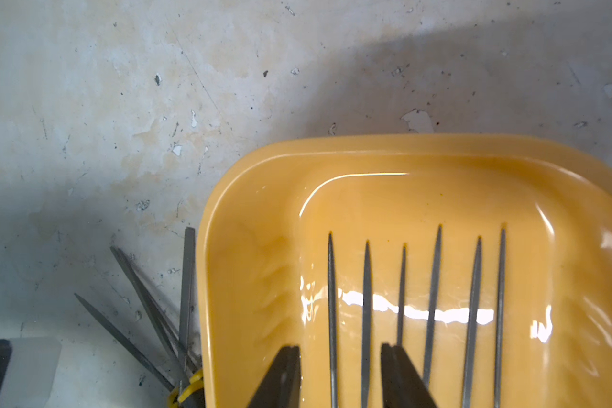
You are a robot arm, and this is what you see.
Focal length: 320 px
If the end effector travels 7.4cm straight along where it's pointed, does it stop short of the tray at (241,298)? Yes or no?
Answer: no
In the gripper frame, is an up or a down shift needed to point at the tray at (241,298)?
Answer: down
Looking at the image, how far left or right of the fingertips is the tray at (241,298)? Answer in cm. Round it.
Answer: left 4cm
